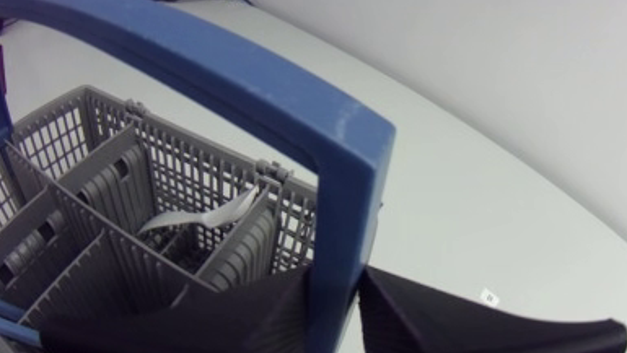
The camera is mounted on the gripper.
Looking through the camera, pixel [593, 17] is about thirteen inches away.
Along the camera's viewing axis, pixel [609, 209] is sixteen inches out.
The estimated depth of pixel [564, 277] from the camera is thirteen inches.
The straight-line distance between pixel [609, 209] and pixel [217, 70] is twenty-two inches.
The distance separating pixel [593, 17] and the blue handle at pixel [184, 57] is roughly twenty inches.
